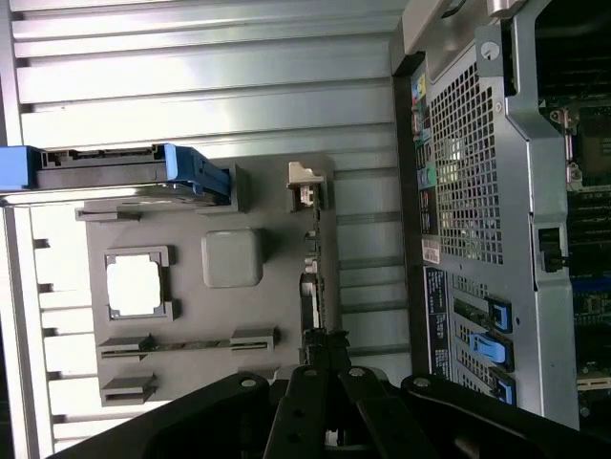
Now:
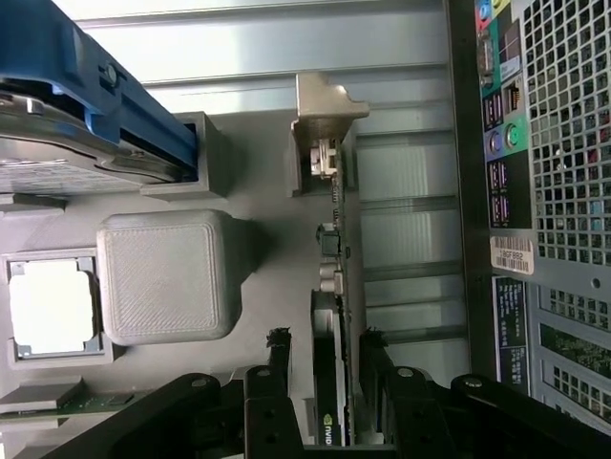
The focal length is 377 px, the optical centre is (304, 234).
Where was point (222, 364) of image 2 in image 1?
[243, 326]
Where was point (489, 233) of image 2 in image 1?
[421, 237]
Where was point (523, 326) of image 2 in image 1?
[444, 299]
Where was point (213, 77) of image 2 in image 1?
[237, 132]
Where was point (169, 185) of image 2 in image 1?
[213, 208]
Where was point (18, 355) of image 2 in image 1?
[111, 316]
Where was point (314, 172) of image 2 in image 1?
[302, 201]
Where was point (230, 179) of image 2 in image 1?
[249, 201]
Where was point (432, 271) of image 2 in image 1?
[385, 263]
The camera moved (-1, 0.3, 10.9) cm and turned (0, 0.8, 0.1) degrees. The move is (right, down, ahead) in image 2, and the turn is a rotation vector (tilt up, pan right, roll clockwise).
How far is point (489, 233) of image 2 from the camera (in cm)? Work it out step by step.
In image 1: (421, 237)
Lens distortion: small
Corrected for the turn = (421, 237) rotated by (0, -0.8, -0.1) degrees = (415, 237)
Parallax in x = 415 - 489 = -74 px
Pixels from centre = 415 - 304 = 111 px
Depth = (focal length * move right - pixels from centre * move ahead) / parallax = (377 * (-1) - 111 * 10.9) / (-74) = (-377 - 1209.9) / (-74) = -1586.9 / (-74) = 21.4 cm
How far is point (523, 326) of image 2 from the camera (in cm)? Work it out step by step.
In image 1: (444, 299)
Lens distortion: small
Corrected for the turn = (444, 299) rotated by (0, -0.8, -0.1) degrees = (438, 298)
Parallax in x = 438 - 523 = -85 px
Pixels from centre = 438 - 304 = 134 px
Depth = (focal length * move right - pixels from centre * move ahead) / parallax = (377 * (-1) - 134 * 10.9) / (-85) = (-377 - 1460.6) / (-85) = -1837.6 / (-85) = 21.6 cm
